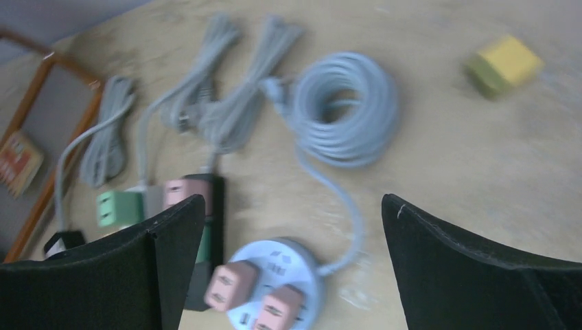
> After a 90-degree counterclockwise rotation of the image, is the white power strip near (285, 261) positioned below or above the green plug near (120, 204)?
above
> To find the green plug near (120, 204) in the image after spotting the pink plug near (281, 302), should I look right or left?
left
